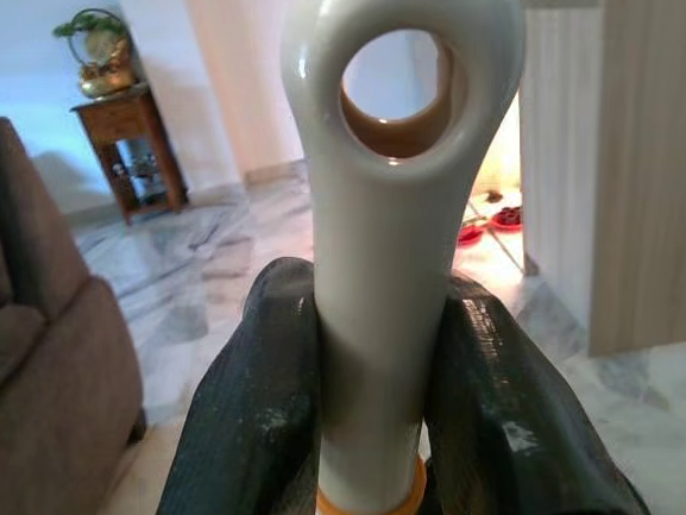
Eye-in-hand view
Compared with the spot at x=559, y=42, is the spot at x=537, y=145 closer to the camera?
nope

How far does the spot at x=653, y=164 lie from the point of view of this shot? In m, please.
0.932 meters

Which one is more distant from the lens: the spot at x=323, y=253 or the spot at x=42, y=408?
the spot at x=42, y=408

